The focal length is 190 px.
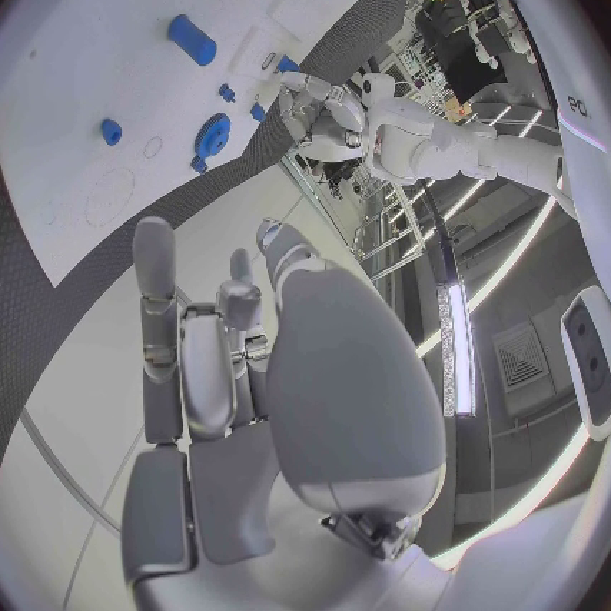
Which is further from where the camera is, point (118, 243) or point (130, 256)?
point (130, 256)

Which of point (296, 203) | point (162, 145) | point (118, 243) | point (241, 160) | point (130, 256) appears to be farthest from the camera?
point (296, 203)

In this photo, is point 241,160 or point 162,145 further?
point 241,160

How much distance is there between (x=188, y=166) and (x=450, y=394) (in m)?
0.831

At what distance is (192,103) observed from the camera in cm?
14.6

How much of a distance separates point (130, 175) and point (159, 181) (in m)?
0.063

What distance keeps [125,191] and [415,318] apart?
9.669ft

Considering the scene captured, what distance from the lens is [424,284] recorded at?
257.5cm

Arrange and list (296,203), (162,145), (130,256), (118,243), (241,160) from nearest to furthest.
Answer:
(162,145)
(118,243)
(130,256)
(241,160)
(296,203)

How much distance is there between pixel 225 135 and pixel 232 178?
269 millimetres

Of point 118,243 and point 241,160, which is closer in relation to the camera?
point 118,243

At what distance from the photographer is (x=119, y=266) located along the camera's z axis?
0.232 m

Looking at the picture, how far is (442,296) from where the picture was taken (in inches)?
24.23

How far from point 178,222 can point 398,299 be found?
2.910m

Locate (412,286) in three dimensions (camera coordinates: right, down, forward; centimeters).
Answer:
(161.7, -22.0, 266.8)

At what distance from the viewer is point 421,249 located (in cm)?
127.8

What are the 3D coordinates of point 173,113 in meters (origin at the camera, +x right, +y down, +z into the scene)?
(-0.135, -0.165, 0.134)

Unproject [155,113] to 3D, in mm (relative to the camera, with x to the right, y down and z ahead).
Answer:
(-140, -149, 113)

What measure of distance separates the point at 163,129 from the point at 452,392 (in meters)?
0.838

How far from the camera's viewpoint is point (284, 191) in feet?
4.276

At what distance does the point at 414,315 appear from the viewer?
2.520 m

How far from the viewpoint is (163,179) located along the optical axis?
8.01 inches

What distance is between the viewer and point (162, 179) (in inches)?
7.90
